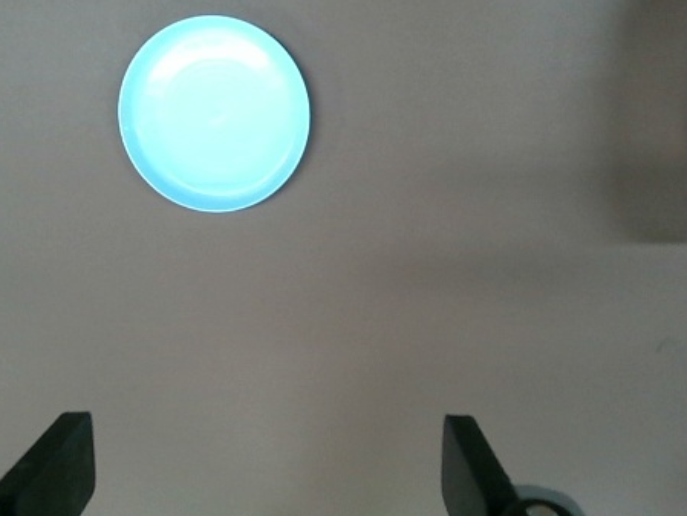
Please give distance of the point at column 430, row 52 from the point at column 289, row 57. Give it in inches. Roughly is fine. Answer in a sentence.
The distance of the point at column 430, row 52 from the point at column 289, row 57 is about 5 inches.
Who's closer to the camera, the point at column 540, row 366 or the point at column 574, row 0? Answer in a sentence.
In the comparison between the point at column 540, row 366 and the point at column 574, row 0, the closer to the camera is the point at column 574, row 0.
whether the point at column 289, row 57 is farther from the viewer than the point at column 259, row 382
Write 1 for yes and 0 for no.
0
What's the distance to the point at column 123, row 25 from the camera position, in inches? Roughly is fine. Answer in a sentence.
Measured from the camera, the point at column 123, row 25 is 22 inches away.
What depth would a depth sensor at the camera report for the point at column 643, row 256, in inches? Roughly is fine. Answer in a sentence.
The z-distance from the camera to the point at column 643, row 256 is 24 inches.
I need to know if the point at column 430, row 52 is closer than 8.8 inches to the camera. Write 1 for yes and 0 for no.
0
